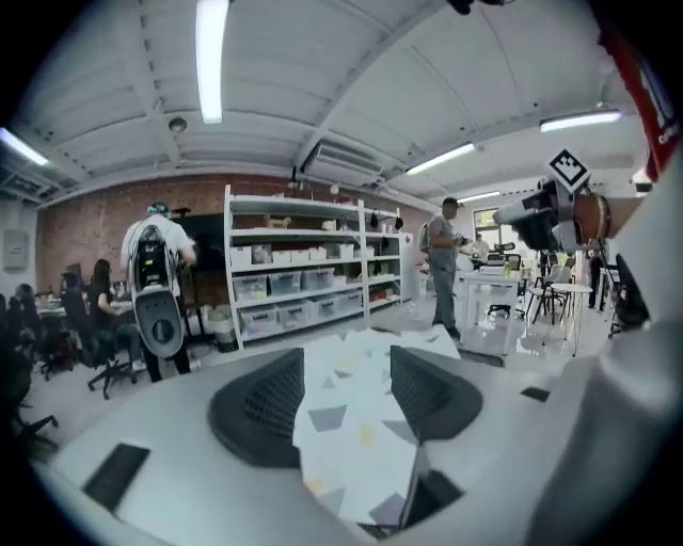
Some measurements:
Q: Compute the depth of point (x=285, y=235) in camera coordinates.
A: 2.18 m
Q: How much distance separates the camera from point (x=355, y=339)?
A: 0.71 m
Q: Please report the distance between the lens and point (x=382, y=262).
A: 3.29 m
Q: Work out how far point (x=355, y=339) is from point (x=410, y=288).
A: 3.12 m
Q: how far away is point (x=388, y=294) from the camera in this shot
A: 3.30 m
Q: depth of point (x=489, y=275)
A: 1.34 m
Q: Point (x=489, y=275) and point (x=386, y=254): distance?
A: 2.17 m
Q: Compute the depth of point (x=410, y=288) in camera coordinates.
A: 3.50 m
